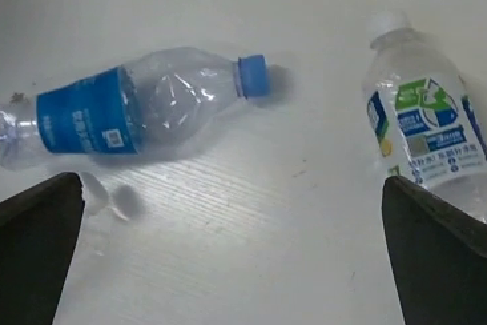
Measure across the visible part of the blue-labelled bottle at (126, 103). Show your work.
True span ≈ 7.0 cm
Edges: (115, 67), (142, 155)
Apparent span = sqrt((142 - 115)^2 + (155 - 67)^2) = 92 px
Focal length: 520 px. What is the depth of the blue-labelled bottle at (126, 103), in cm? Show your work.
Depth = focal length * true span / apparent span = 520 * 7.0 / 92 = 39.6 cm
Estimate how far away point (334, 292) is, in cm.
37.5
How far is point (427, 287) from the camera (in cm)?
11.1
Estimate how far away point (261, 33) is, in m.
0.434
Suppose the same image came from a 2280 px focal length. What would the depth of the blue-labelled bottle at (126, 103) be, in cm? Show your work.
Depth = focal length * true span / apparent span = 2280 * 7.0 / 92 = 173.5 cm
